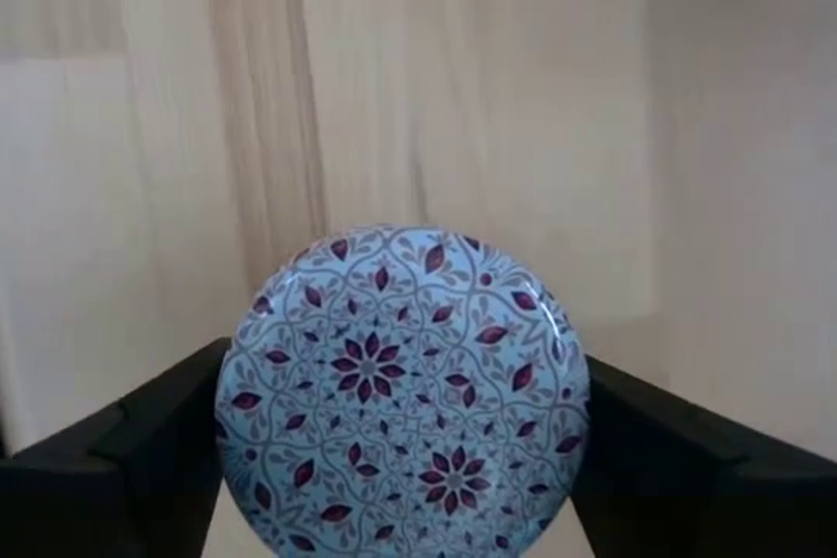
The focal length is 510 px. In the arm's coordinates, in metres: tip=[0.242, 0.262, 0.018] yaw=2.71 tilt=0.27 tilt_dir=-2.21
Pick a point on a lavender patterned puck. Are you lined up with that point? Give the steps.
Lavender patterned puck: pixel (403, 386)
Going straight down, the gripper lands at: (394, 361)
Error right in the picture ~ -0.003 m
Error up in the picture ~ 0.003 m
Picture right, in the arm's axes = (cos(yaw), sin(yaw)) = (cos(2.71), sin(2.71)) = (-0.908, 0.418)
Picture up, in the arm's axes = (-sin(yaw), cos(yaw)) = (-0.418, -0.908)
Move = error right * picture right + error up * picture up = -0.003 * (-0.908, 0.418) + 0.003 * (-0.418, -0.908) = (0.001, -0.004) m
Goal = tip + move = (0.242, 0.262) + (0.001, -0.004) = (0.243, 0.258) m
Distance to move = sqrt(0.001**2 + (-0.004)**2) = 0.004 m
Lined up (within 0.02 m)? 0.004 < 0.02, so yes
